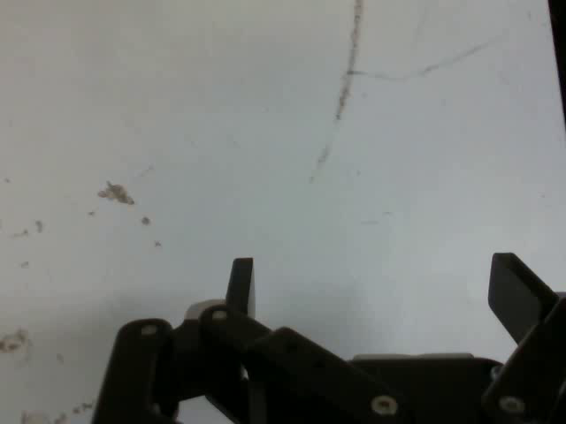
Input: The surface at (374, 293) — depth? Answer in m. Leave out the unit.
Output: 0.315
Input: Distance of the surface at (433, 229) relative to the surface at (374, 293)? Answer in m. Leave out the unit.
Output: 0.054
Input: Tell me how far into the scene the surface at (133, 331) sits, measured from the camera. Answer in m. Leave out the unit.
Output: 0.129
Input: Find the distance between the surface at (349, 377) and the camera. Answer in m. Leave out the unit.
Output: 0.103
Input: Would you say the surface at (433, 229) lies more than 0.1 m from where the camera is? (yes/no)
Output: yes
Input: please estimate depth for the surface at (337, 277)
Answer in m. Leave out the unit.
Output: 0.316
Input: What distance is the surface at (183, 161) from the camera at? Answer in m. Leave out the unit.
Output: 0.321
